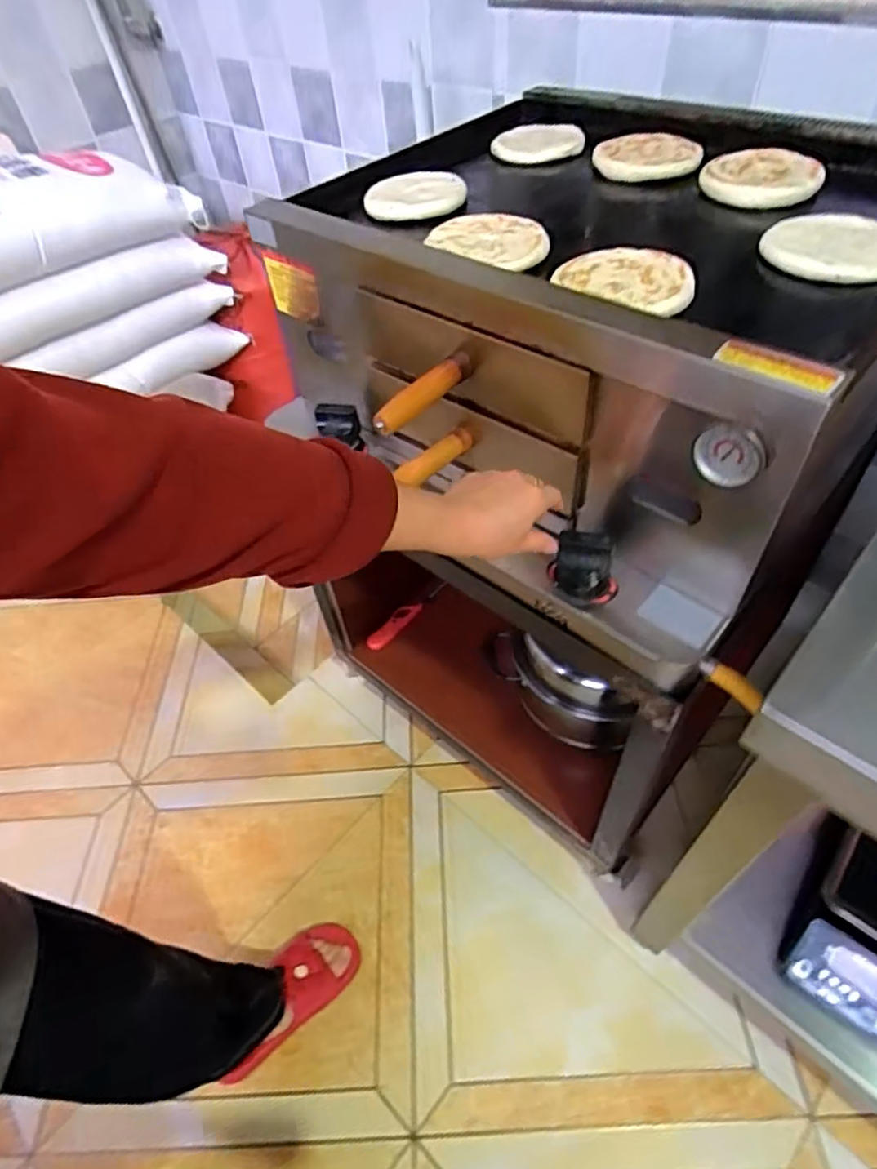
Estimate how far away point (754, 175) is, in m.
0.72
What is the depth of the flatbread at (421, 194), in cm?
78.9
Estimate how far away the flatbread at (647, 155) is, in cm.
81.0
